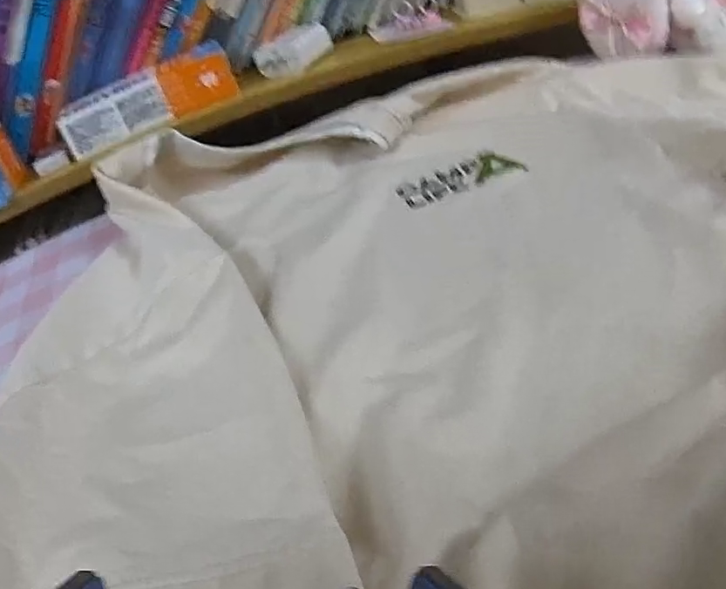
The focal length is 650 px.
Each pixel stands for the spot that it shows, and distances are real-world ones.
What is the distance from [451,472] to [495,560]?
3.8 centimetres

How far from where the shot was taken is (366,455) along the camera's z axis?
0.230 metres

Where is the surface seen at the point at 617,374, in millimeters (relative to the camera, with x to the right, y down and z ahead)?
(96, 26, 230)

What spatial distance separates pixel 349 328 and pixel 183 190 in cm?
22.0

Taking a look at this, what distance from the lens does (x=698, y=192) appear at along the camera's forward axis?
32.0 centimetres

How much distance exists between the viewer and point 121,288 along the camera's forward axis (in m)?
0.378

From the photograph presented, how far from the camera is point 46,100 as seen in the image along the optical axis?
0.503m

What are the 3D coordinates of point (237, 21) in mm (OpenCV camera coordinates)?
(-98, -241, 524)

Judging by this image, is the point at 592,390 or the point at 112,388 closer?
the point at 592,390

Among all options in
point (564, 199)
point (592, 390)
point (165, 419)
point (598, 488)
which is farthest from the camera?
point (564, 199)

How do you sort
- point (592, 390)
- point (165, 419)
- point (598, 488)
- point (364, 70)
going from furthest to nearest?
point (364, 70) → point (165, 419) → point (592, 390) → point (598, 488)

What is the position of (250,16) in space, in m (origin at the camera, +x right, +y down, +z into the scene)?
(-0.087, -0.244, 0.524)

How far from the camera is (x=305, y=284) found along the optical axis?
1.063 ft

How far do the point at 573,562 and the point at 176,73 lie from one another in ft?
1.464

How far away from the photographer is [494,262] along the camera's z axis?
303mm

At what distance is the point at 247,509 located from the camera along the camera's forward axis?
0.729ft

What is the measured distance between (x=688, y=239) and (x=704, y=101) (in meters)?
0.184

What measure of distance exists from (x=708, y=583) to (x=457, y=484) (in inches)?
3.56

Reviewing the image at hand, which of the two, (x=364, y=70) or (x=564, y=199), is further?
(x=364, y=70)

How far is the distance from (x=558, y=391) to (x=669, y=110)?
0.278m

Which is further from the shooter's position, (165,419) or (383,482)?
(165,419)

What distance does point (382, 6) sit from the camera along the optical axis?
0.536 m

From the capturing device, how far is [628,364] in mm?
233
